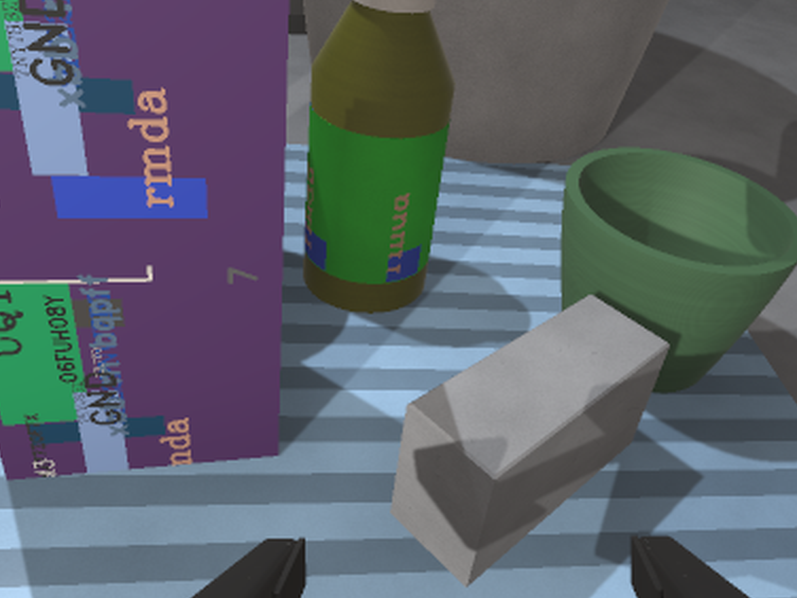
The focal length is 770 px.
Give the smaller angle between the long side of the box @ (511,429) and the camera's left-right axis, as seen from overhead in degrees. 42
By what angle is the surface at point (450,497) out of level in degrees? 90
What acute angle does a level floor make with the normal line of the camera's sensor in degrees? 37
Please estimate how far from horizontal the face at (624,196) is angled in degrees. 80
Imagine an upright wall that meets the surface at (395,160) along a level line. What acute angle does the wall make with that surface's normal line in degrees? 90
